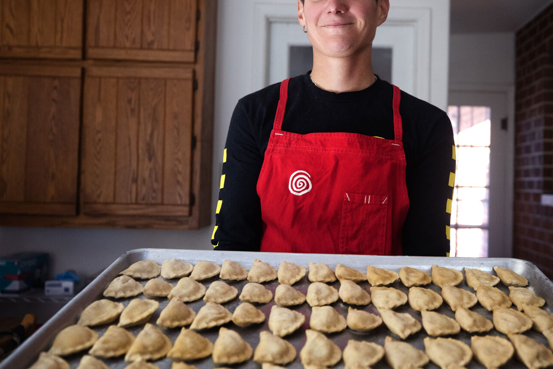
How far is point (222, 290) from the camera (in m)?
0.912
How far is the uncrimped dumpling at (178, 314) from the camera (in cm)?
82.8
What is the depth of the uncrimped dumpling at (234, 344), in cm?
74.2
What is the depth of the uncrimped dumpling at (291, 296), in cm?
90.8
